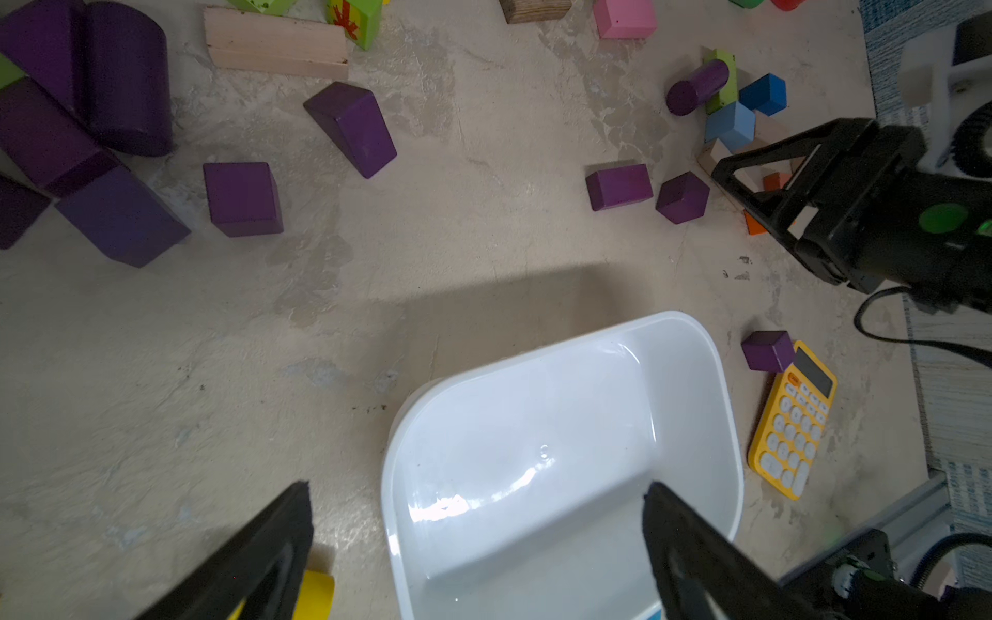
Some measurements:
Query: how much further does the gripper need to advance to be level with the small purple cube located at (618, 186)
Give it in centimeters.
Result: 24.1
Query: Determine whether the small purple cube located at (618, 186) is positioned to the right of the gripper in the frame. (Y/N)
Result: Y.
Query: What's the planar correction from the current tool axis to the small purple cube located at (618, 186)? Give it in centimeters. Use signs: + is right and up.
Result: (11.7, 3.7)
